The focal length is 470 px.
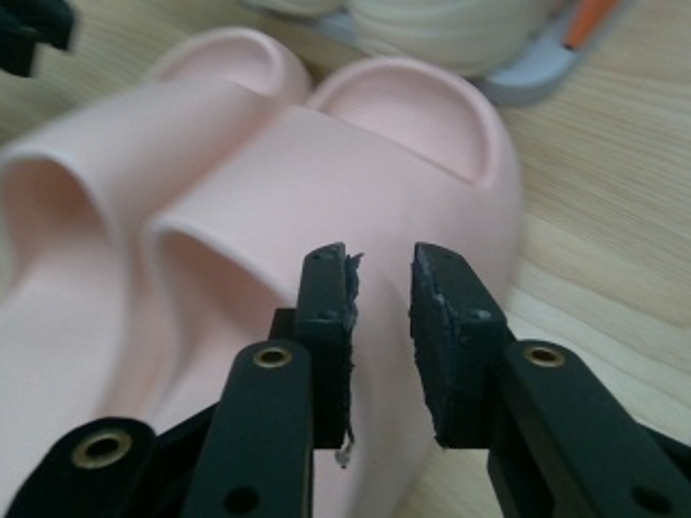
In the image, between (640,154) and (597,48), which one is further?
(597,48)

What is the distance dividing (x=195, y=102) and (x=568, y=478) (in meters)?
0.191

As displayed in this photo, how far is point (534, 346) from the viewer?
0.074 metres

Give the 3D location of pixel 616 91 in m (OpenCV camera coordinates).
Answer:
(0.120, -0.074, 0.207)

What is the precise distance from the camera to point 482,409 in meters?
0.078

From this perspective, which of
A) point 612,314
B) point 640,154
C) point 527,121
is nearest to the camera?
point 612,314

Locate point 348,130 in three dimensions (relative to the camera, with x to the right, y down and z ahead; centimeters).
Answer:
(0.1, -4.3, 15.8)

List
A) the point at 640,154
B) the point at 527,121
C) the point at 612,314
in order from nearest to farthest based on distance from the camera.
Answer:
the point at 612,314, the point at 640,154, the point at 527,121

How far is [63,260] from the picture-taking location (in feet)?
0.749

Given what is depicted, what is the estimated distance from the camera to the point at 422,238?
0.141 m

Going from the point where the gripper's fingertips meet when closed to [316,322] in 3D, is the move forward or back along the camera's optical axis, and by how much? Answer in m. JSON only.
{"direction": "back", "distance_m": 0.036}

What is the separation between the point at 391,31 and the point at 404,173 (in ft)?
0.279

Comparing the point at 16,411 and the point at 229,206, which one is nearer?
the point at 229,206

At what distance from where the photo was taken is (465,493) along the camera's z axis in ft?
0.496

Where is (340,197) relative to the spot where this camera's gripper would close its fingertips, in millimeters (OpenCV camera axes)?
(-10, -27, 25)

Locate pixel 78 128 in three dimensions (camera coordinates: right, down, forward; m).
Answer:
(-0.101, -0.049, 0.175)

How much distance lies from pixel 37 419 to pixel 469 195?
0.688 ft

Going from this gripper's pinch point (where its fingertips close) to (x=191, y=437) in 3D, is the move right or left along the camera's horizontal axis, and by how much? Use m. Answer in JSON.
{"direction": "left", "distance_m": 0.030}

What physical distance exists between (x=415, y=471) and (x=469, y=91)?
0.136 meters

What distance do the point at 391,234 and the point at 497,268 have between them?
5.1cm

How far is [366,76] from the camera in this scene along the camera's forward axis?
0.650ft

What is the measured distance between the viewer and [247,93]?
0.208 m

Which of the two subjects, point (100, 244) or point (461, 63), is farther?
point (100, 244)

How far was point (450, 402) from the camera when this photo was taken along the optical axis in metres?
0.078

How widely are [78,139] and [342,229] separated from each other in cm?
11.1

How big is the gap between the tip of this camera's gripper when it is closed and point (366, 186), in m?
0.042

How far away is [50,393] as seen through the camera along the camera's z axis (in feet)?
0.699
